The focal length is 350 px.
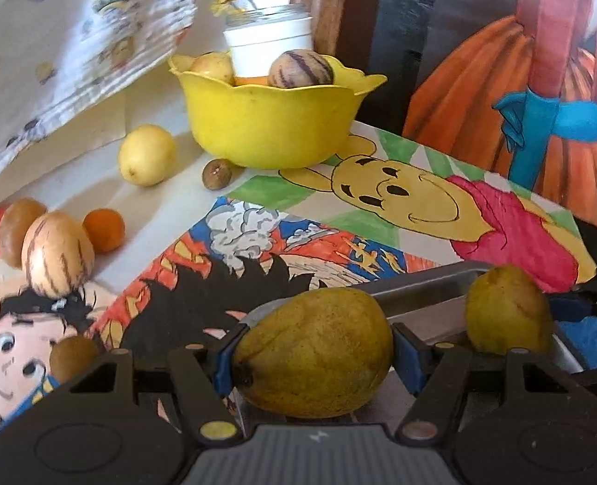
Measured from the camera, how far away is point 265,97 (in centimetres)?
24.8

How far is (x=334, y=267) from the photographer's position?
0.753ft

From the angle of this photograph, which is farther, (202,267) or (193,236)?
(193,236)

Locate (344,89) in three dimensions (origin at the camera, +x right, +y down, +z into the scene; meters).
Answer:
(0.036, -0.122, 0.253)

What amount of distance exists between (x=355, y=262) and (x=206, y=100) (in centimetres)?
18.4

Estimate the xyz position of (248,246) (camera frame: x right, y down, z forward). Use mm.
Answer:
(-35, 3, 244)

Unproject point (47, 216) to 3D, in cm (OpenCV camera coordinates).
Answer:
(-15.2, -1.6, 16.7)

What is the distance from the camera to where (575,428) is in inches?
1.74

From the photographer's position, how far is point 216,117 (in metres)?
0.278

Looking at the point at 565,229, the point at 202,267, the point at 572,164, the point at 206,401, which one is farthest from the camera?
the point at 572,164

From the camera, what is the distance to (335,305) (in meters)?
0.123

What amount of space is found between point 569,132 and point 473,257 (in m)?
0.509

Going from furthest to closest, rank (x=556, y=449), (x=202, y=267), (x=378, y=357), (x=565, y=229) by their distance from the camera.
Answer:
(x=565, y=229)
(x=202, y=267)
(x=378, y=357)
(x=556, y=449)

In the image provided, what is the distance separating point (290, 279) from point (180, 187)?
0.143 metres

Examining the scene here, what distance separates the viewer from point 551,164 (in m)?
0.545

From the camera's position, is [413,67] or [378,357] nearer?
[378,357]

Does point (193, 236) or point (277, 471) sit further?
point (193, 236)

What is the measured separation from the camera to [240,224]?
0.260 meters

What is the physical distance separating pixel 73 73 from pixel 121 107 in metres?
0.092

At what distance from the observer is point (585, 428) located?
43 mm

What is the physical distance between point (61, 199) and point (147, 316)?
0.170m

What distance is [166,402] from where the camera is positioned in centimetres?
14.0

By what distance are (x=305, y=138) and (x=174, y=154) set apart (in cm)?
12.0
